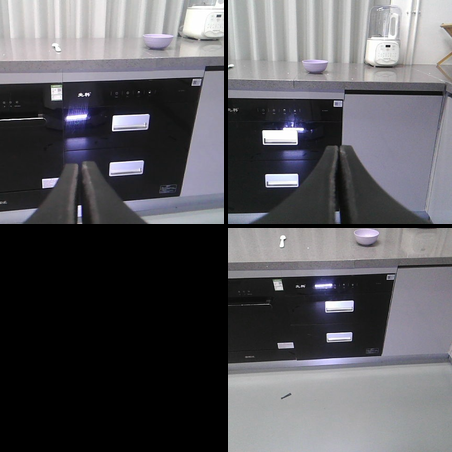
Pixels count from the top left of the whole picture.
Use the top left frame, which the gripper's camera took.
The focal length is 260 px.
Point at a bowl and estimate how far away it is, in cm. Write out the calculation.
Position in the image: (158, 41)
Opposite edges: (144, 41), (170, 41)
Apparent span = 170 − 144 = 26 px
Physical span ≈ 11.4 cm
Distance = focal length × physical span / apparent span = 260 × 11.4 / 26 = 114.0 cm
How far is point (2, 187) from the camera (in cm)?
114.6
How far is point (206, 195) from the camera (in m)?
1.385
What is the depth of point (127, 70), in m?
0.996
